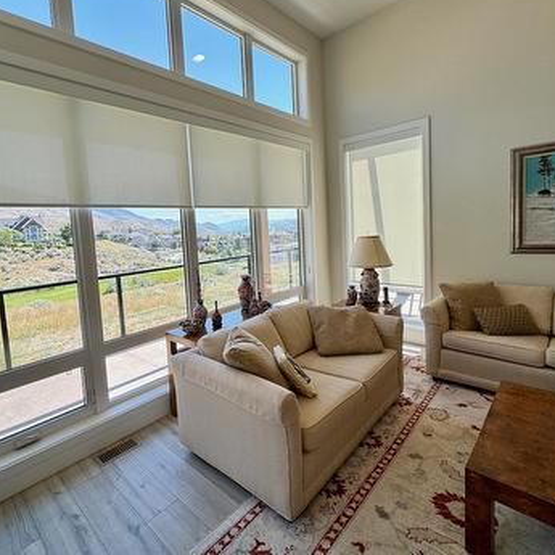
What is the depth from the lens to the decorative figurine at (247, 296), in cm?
291.4
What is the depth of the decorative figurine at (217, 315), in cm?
268.2
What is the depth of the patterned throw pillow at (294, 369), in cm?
191.1
